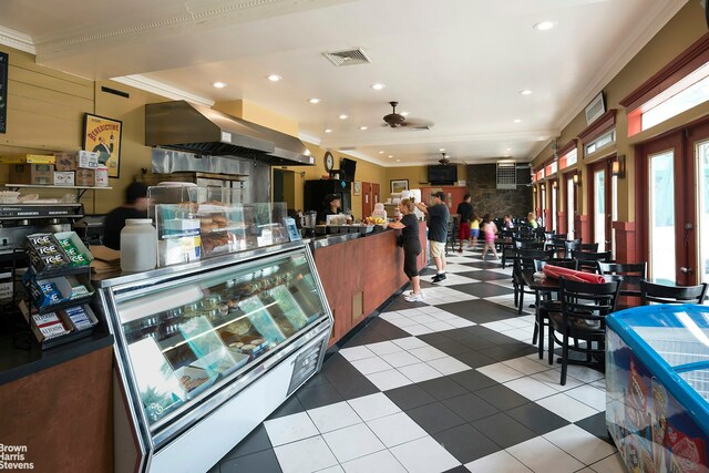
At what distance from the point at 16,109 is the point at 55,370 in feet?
12.6

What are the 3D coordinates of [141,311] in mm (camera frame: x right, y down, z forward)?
(-945, 334, 1765)

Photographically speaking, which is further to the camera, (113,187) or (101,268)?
(113,187)

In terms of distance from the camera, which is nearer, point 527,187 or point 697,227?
point 697,227

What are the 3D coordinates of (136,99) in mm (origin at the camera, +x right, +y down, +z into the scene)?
(-2852, -1800, 5215)

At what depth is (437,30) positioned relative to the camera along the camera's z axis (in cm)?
402

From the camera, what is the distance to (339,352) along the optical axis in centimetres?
372

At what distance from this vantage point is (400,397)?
2863mm

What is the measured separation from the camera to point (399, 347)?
387 centimetres

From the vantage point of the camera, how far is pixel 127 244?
175cm

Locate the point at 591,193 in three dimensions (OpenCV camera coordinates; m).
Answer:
(4.27, -0.78, 7.18)

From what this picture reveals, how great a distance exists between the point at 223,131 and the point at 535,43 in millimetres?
3730

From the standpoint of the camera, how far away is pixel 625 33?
13.7ft

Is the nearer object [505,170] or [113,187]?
[113,187]

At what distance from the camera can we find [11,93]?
388 cm

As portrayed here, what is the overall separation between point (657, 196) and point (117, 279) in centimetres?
550

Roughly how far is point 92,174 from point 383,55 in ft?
11.7

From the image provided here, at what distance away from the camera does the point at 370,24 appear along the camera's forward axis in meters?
3.20

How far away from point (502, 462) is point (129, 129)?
17.7ft

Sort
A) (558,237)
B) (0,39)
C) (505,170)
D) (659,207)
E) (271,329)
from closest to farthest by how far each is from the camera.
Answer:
(271,329), (0,39), (659,207), (558,237), (505,170)

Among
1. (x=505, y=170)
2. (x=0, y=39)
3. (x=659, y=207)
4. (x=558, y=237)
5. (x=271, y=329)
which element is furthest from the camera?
(x=505, y=170)

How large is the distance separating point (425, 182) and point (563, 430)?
1450 cm

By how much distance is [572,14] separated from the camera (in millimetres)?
3711
